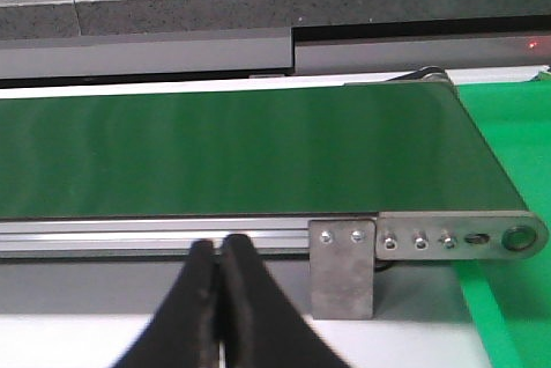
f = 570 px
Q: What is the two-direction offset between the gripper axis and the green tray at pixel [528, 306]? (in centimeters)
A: 16.9 to the right, 13.5 down
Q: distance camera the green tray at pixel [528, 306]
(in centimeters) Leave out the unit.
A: 31.9
